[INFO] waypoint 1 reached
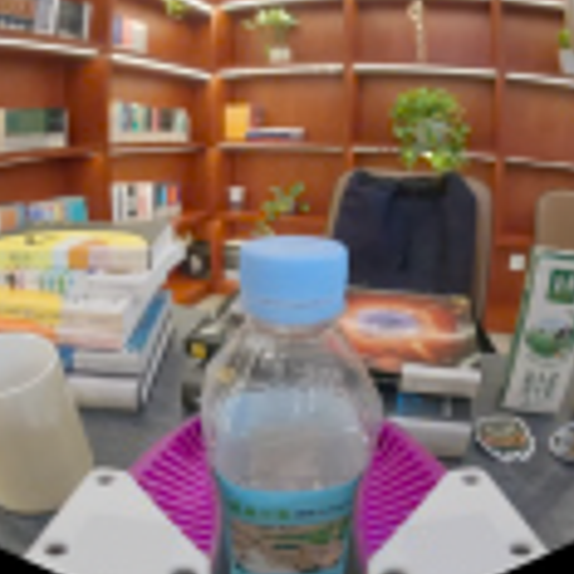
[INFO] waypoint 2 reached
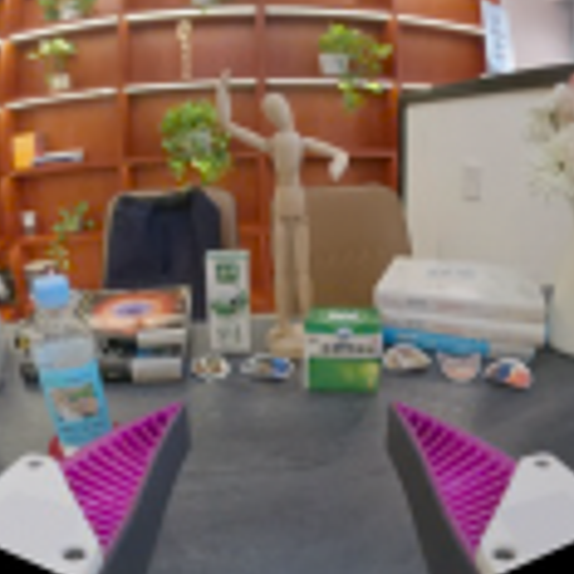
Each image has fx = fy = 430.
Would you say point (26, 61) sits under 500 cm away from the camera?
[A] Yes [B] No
A
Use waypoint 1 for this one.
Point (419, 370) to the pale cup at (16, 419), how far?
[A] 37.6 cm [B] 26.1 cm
B
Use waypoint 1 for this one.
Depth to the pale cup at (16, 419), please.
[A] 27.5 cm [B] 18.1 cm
B
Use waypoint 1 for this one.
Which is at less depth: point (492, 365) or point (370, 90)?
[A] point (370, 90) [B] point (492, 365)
B
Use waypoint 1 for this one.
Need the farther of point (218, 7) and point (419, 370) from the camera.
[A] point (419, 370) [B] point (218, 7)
B
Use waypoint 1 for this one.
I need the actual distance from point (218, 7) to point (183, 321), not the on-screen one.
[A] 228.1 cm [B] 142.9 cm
A
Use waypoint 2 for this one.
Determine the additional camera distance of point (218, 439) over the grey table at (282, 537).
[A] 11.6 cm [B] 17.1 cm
A
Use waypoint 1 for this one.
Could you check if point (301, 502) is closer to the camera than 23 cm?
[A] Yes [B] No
A
